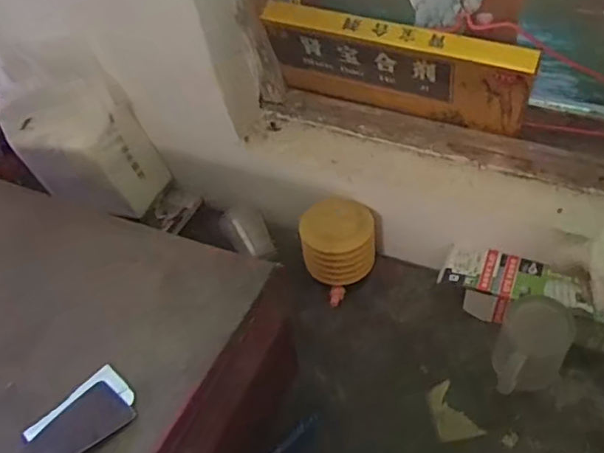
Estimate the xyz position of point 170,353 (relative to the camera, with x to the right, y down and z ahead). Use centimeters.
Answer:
(-10.5, 10.4, 45.8)

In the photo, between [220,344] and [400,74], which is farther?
[400,74]

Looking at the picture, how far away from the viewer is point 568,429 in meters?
0.57

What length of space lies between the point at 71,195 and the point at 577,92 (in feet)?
2.26

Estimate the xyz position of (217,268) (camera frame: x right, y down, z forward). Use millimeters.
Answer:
(-73, 39, 503)

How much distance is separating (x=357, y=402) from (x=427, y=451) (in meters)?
0.10

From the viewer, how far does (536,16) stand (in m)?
0.56

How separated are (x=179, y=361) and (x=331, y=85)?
1.305ft

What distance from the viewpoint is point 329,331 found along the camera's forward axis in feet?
2.35

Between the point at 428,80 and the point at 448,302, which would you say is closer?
the point at 428,80

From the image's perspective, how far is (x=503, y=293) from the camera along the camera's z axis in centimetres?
64.2

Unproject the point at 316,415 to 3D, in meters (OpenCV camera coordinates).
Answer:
(0.019, 0.219, 0.630)

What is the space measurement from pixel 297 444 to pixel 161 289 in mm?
247

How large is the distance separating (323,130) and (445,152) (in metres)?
0.17

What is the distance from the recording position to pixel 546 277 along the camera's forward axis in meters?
0.64

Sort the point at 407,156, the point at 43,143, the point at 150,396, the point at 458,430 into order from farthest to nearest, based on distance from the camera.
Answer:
the point at 43,143 → the point at 407,156 → the point at 458,430 → the point at 150,396

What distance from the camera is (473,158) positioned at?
67.1 centimetres

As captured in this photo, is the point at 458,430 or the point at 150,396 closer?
the point at 150,396

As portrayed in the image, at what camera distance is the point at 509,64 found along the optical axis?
0.53 meters

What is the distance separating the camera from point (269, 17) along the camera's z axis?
0.63 m

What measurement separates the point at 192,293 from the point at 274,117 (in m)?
0.35

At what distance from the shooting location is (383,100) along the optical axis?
2.206 feet

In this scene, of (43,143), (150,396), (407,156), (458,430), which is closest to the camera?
(150,396)
